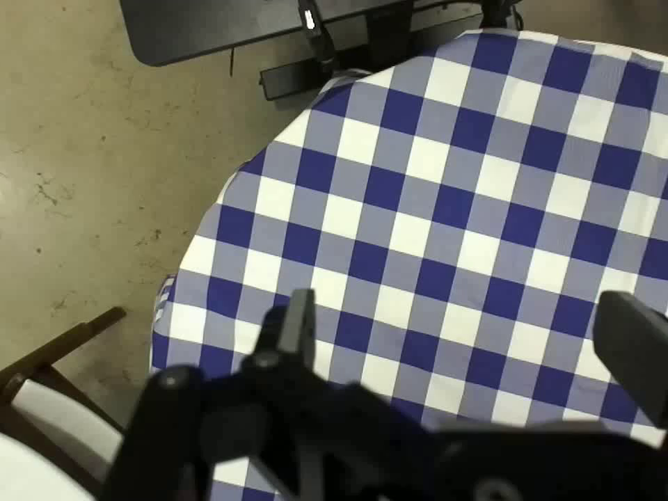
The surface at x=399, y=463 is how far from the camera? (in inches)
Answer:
around 3.2 in
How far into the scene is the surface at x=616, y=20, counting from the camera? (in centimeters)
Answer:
around 122.1 cm
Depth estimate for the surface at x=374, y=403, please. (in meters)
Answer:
around 0.094 m
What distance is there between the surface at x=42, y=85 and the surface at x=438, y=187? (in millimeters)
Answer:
around 1362 mm
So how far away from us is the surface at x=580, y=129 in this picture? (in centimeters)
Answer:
around 55.3 cm
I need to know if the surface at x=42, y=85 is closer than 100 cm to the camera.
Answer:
no
